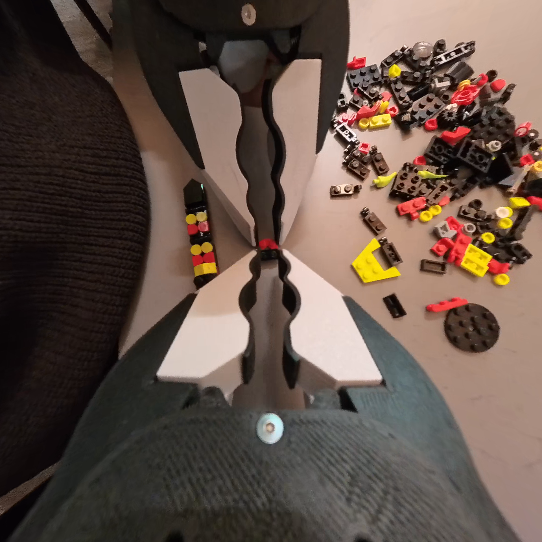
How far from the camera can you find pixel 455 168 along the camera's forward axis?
16.7cm

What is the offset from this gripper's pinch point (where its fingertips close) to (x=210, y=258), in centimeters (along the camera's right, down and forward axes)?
(-4.4, 0.5, 1.4)

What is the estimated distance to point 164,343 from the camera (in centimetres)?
7.3

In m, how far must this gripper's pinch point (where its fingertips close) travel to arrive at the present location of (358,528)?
0.129

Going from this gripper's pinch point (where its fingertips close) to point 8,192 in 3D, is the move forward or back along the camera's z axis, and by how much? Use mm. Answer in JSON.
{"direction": "back", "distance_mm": 27}

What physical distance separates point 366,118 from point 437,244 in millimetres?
111

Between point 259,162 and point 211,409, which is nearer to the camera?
point 211,409

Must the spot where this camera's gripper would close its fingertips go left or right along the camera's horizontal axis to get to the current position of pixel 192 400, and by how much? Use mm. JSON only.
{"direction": "left", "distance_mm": 21}

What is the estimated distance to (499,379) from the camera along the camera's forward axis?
5.83 inches

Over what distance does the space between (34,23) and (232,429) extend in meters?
0.312

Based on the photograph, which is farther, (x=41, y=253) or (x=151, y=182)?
(x=151, y=182)

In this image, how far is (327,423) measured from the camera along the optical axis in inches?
1.99

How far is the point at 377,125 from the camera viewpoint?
0.178 m

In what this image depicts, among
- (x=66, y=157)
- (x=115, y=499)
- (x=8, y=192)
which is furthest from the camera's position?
(x=66, y=157)

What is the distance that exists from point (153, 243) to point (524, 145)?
0.289 metres

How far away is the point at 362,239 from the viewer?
16.9 cm

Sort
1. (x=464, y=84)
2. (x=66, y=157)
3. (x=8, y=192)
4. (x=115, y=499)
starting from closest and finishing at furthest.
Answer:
(x=115, y=499) < (x=8, y=192) < (x=66, y=157) < (x=464, y=84)

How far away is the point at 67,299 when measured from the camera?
150 millimetres

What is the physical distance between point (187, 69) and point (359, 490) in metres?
0.150

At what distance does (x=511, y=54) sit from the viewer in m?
0.180

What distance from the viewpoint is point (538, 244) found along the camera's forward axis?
0.159 metres

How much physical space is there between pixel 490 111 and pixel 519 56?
0.190 feet

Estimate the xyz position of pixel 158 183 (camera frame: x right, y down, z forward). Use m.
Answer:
(-0.093, -0.072, 0.188)

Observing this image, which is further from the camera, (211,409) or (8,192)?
(8,192)

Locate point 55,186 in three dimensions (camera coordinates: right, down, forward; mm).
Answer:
(-133, -52, 140)

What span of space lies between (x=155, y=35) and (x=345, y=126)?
0.137 meters

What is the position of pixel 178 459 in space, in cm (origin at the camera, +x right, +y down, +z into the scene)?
(-1.8, 3.7, 4.5)
